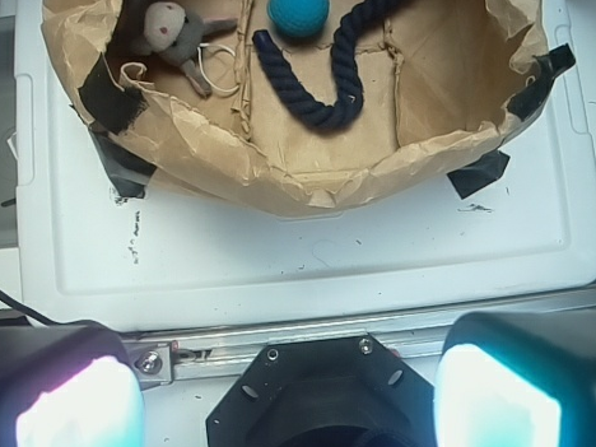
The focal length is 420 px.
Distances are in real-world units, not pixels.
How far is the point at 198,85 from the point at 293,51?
74 millimetres

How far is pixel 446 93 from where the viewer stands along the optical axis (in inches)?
11.61

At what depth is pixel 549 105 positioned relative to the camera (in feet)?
0.993

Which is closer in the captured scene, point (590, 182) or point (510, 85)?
point (510, 85)

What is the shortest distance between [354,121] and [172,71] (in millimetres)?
137

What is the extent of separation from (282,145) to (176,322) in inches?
5.66

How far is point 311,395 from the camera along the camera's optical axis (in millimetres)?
251

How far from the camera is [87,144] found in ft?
0.961

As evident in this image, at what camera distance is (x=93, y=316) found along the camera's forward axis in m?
0.287

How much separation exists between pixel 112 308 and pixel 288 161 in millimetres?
161

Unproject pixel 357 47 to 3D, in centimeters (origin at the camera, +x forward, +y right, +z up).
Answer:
(30.0, 4.3, 12.7)

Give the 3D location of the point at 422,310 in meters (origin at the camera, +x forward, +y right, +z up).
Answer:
(0.294, 0.085, -0.059)

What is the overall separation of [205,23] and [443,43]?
17.0 cm

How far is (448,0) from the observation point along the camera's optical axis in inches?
11.56

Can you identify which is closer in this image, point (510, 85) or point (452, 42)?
point (510, 85)

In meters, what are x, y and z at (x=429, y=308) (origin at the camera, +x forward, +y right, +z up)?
(0.294, 0.090, -0.059)

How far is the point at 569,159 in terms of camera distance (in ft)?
0.987

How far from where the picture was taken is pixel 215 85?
0.294m

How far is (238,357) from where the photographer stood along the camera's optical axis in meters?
0.289

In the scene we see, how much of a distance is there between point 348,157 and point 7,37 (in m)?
0.295

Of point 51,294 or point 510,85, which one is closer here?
point 510,85
